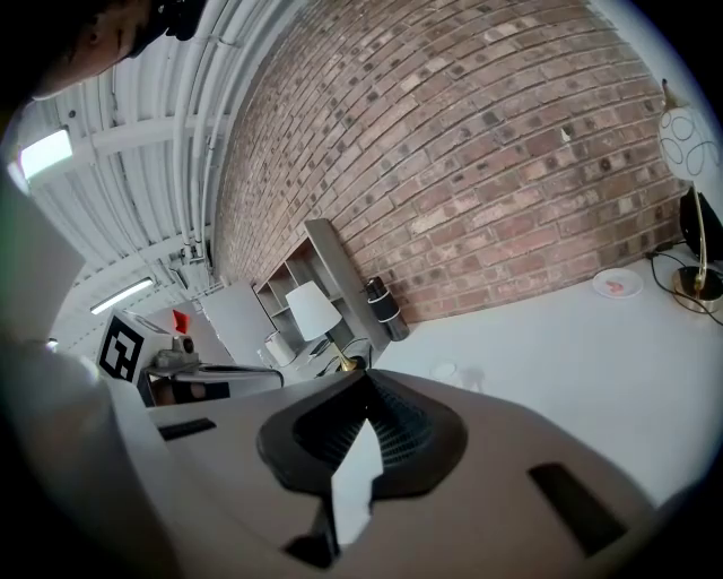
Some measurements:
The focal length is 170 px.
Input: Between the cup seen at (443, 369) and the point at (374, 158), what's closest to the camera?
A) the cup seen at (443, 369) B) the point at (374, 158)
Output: A)
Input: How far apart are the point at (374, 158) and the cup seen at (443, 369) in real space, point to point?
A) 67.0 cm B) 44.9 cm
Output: A)
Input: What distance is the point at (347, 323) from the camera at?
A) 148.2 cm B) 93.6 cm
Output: B)
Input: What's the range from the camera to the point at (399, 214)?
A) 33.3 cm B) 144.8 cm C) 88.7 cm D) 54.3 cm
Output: D)
